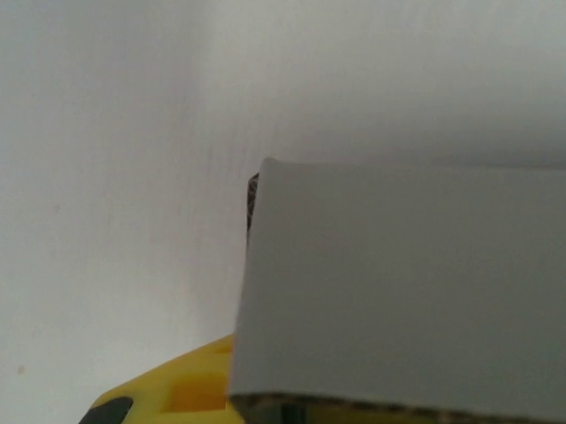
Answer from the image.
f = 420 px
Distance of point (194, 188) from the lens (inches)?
roughly 4.5 in
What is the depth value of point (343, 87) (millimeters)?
roughly 93 mm
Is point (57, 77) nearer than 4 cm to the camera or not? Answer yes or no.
no
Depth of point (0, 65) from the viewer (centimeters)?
roughly 10.6 cm
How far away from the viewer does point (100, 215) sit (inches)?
roughly 4.9 in
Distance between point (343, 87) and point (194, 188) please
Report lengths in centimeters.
roughly 4.8 cm
